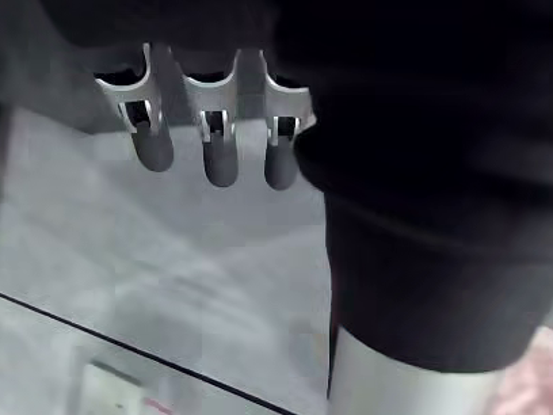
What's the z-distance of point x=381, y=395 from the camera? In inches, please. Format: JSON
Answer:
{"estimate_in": 2.4}
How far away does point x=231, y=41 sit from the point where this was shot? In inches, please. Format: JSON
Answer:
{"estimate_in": 2.9}
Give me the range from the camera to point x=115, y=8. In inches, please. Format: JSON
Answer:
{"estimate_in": 2.8}
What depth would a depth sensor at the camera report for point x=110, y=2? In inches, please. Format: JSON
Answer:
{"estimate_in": 2.7}
